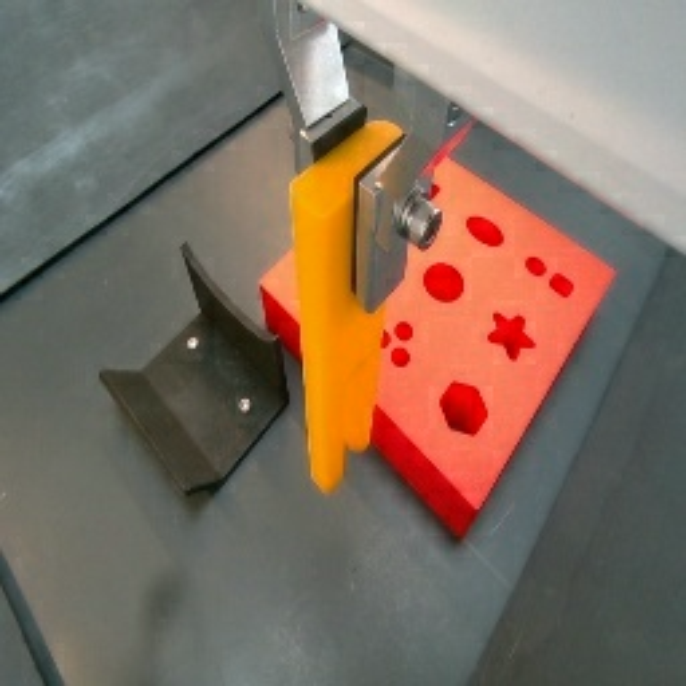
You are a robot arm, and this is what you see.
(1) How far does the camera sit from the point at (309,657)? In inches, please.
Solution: The point at (309,657) sits about 11.4 in away.
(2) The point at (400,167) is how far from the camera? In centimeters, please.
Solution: The point at (400,167) sits about 11.2 cm away.
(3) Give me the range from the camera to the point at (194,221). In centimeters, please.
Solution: 48.7 cm or so.
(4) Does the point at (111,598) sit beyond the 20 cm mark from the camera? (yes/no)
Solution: yes
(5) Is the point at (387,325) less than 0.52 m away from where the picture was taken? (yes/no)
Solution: yes
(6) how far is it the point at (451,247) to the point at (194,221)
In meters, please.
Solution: The distance is about 0.293 m.
